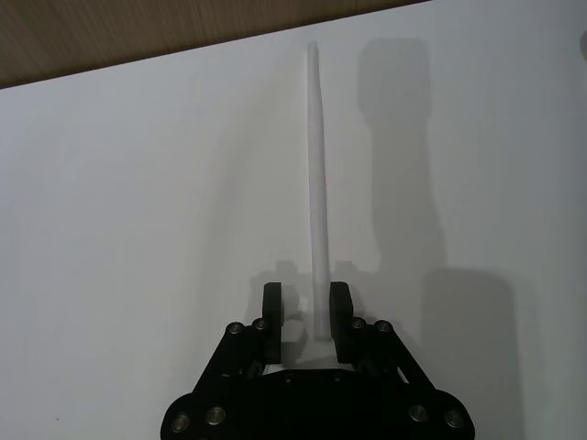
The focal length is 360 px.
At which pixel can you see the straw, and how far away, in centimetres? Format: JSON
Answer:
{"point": [316, 182], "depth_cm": 21.5}
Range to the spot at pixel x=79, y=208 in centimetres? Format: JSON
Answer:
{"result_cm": 20.9}
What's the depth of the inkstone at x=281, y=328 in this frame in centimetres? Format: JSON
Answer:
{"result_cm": null}
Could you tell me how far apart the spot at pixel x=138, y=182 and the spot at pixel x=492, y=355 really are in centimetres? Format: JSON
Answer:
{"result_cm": 21.1}
